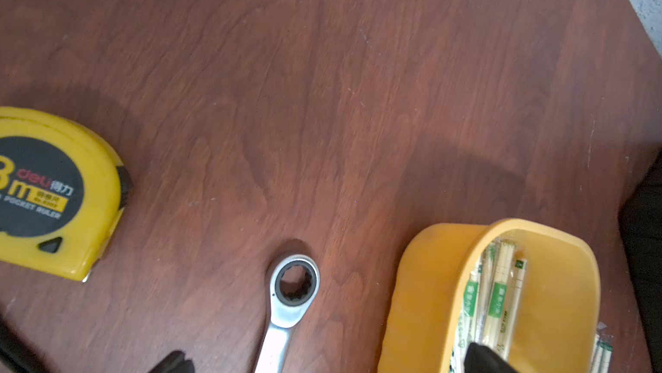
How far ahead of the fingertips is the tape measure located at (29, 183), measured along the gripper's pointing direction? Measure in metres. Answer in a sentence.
In the gripper's forward direction, the gap from the tips to the tape measure located at (29, 183) measures 0.033 m.
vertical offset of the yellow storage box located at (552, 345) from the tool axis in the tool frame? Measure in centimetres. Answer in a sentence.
The gripper's vertical error to the yellow storage box located at (552, 345), expressed in its own frame, is 13.7 cm down.
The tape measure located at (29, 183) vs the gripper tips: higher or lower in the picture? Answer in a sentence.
In the picture, the tape measure located at (29, 183) appears higher than the gripper tips.
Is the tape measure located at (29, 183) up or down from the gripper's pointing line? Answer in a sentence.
In the gripper frame, pointing straight at the tape measure located at (29, 183) requires the gripper to move up.
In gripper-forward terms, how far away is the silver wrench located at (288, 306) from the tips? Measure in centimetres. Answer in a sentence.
In the pointing direction, the distance still to close between the jaws and the silver wrench located at (288, 306) is 5.9 cm.
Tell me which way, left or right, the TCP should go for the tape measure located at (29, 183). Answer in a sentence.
From the hand's current position, the tape measure located at (29, 183) is to the left.
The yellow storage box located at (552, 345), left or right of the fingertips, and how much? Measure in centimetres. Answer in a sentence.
Compared with the fingertips, the yellow storage box located at (552, 345) sits off to the side by 18.8 cm right.
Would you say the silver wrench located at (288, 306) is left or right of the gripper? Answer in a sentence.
The silver wrench located at (288, 306) is positioned to the gripper's left.
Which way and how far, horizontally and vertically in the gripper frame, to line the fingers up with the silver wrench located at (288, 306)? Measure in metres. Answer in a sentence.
The in-plane displacement from the gripper axis to the silver wrench located at (288, 306) amounts to 0.026 m left and 0.045 m down.
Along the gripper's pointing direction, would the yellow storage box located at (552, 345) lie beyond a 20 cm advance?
nope
